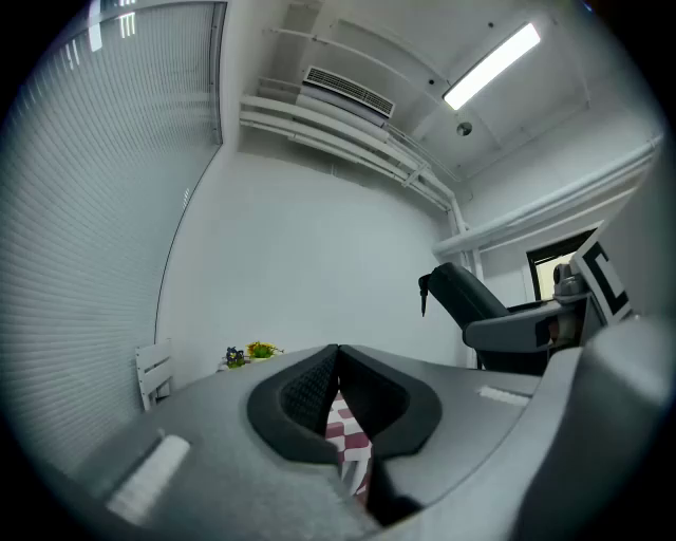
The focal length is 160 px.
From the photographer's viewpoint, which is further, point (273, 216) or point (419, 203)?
point (419, 203)

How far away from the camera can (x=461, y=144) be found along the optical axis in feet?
5.29

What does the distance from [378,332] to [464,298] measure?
1.43 meters

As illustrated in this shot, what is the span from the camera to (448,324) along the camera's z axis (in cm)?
191.6

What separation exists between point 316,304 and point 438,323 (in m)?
1.65

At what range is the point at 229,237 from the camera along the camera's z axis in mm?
1111

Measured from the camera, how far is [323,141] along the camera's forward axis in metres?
1.36

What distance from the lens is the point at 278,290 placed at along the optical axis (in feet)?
3.89

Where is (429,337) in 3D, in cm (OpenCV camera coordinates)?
(111.1, 83.3, 169.9)

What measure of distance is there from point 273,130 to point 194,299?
5.405ft

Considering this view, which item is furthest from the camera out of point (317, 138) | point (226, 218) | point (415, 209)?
point (415, 209)

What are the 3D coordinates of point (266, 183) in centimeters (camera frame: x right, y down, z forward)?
(-68.5, -82.8, 134.9)

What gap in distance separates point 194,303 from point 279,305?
2.071 feet

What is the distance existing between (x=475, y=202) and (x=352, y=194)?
202.5cm

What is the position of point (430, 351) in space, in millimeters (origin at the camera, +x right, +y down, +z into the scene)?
(1127, 1004, 1661)

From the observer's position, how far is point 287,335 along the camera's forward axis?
1.12m

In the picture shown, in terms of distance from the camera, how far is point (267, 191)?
1.33 m

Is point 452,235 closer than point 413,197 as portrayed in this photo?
Yes

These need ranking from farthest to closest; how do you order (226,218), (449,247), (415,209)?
1. (415,209)
2. (449,247)
3. (226,218)

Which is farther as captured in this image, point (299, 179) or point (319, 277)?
point (299, 179)

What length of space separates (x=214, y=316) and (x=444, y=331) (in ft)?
8.31

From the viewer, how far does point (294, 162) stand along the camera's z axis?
5.057 feet

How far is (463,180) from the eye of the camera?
2.11 m
